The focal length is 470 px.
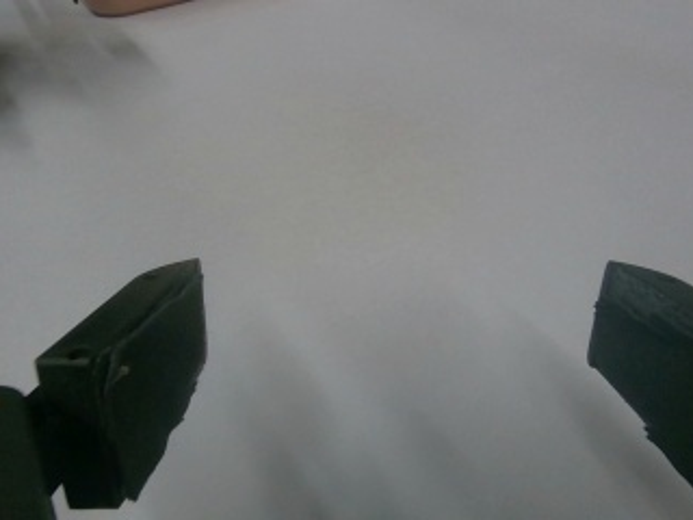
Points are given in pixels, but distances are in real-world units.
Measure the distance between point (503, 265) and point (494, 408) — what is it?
0.06m

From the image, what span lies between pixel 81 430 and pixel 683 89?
320mm

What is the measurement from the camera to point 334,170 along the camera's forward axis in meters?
0.23

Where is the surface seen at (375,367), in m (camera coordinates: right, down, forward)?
(0.009, 0.035, 0.152)

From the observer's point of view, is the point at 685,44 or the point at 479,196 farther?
the point at 685,44

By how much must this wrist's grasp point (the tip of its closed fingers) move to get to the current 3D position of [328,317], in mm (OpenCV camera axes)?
(-16, 12, 55)

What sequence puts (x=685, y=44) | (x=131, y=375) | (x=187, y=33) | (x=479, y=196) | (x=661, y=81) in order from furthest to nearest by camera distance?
(x=187, y=33)
(x=685, y=44)
(x=661, y=81)
(x=479, y=196)
(x=131, y=375)

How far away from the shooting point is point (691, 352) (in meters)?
0.07

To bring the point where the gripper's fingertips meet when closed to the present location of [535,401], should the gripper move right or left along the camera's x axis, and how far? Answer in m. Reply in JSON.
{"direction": "right", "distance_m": 0.048}

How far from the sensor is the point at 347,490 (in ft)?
0.42

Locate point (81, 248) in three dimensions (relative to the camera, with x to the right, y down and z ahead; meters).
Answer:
(-0.113, -0.005, 0.201)

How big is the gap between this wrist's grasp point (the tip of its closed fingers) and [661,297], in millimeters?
55

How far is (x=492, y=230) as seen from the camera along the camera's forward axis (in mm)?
192

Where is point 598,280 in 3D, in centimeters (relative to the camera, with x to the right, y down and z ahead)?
(9.2, 0.8, 17.1)

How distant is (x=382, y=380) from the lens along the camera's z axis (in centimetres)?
14.9

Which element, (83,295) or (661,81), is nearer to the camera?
(83,295)

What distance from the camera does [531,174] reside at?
0.707ft

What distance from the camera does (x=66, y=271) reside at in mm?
191

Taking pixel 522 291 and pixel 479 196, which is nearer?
pixel 522 291

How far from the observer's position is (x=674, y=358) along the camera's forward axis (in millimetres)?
75

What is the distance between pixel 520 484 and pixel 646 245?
0.364 feet

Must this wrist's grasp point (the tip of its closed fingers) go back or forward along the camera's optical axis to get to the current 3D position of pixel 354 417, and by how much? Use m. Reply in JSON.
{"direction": "forward", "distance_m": 0.029}

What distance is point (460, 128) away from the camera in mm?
245

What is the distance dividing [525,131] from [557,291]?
10.7 centimetres

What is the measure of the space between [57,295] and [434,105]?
207 millimetres

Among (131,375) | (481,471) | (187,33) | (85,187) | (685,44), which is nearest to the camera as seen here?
(131,375)

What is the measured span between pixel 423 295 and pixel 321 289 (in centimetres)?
3.8
